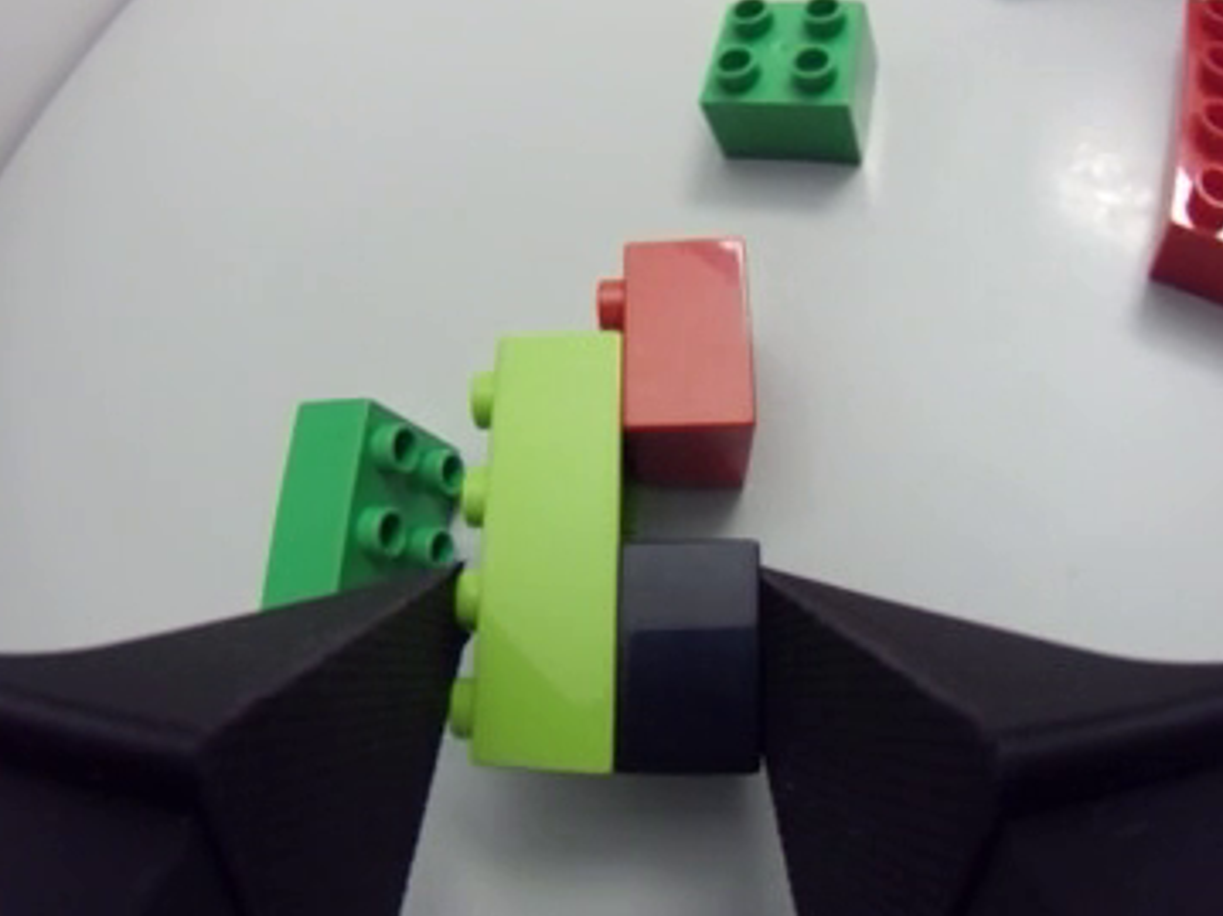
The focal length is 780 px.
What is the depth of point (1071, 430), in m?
0.11
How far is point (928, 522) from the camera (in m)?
0.12
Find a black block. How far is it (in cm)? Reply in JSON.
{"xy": [686, 604], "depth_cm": 10.0}
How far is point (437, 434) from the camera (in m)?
0.17
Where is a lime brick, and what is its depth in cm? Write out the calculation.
Location: (543, 495)
Edge pixels: (483, 547), (619, 554)
Size in pixels = sqrt((619 - 483)^2 + (554 - 547)^2) = 136 px
True size ≈ 1.9 cm
Depth = focal length * true size / size in pixels = 780 * 1.9 / 136 = 10.9 cm
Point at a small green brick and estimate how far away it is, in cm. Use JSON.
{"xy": [785, 100], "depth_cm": 14.0}
